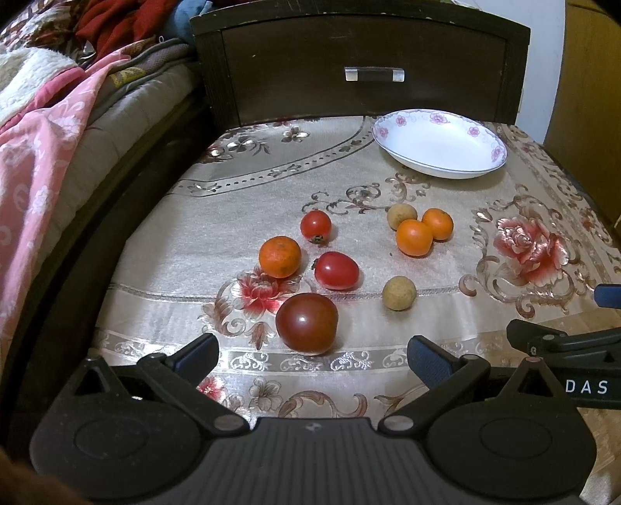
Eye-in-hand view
the small tomato near column 315, row 226 grip opening: 0.028 meters
closer to viewer the small tomato near column 315, row 226 vs the tan round fruit near column 399, row 292: the tan round fruit
the dark red tomato near column 307, row 323 width: 0.040 meters
